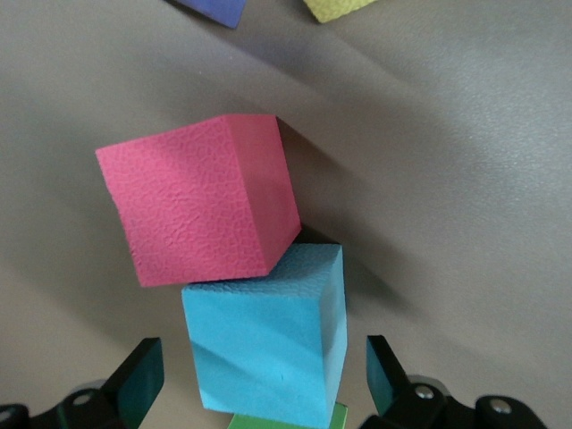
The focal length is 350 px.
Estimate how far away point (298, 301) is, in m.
0.128
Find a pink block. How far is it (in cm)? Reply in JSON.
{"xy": [201, 191], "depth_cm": 12.9}
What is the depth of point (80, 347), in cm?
25.5
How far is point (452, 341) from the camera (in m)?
0.174
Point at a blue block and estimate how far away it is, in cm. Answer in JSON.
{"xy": [269, 335], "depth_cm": 13.6}
